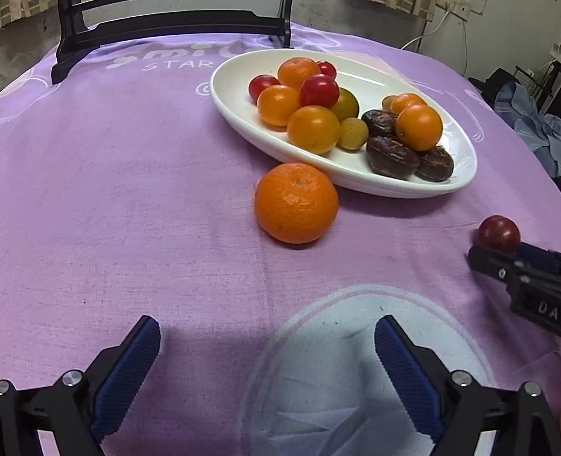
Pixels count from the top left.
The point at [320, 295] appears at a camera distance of 146 mm.
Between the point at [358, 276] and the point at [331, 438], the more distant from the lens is the point at [358, 276].
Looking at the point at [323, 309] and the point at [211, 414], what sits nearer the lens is the point at [211, 414].
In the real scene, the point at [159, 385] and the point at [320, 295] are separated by 92 mm, point to point.
